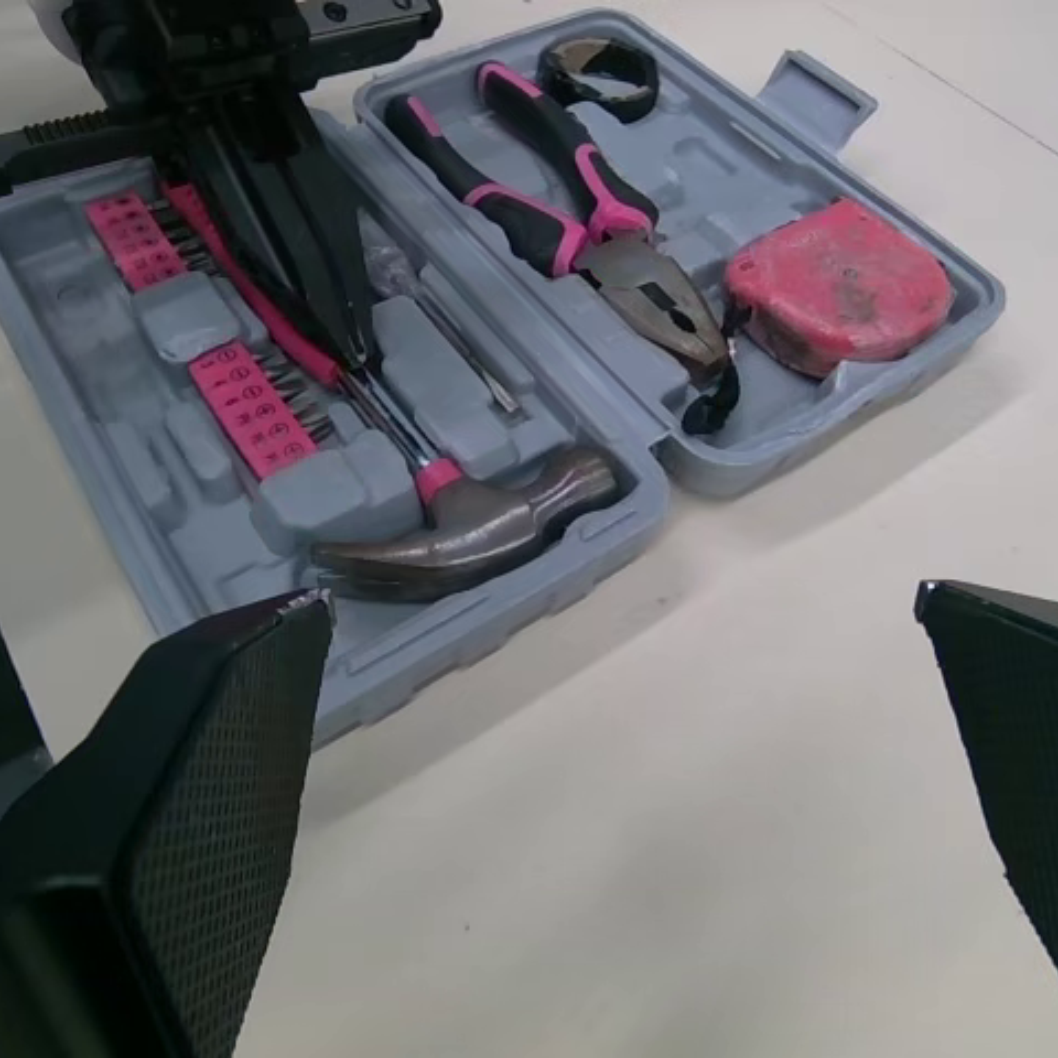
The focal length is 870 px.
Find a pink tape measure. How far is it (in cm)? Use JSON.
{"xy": [836, 281], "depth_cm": 25.5}
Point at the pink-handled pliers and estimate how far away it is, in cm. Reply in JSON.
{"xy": [585, 208], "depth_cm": 27.9}
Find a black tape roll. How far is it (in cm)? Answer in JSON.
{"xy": [598, 65], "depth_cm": 33.7}
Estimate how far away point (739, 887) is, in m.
0.178
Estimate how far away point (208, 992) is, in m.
0.066
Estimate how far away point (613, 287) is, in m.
0.258
